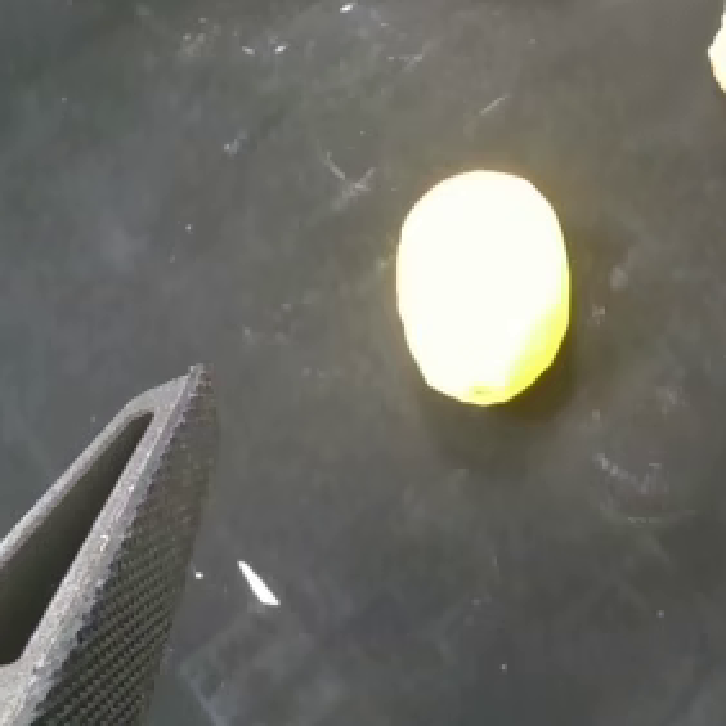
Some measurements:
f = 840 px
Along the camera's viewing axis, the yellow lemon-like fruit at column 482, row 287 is 27.9 cm out.
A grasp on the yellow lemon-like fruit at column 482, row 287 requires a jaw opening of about 5.8 cm.
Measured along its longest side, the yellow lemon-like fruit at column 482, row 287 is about 8.3 cm.
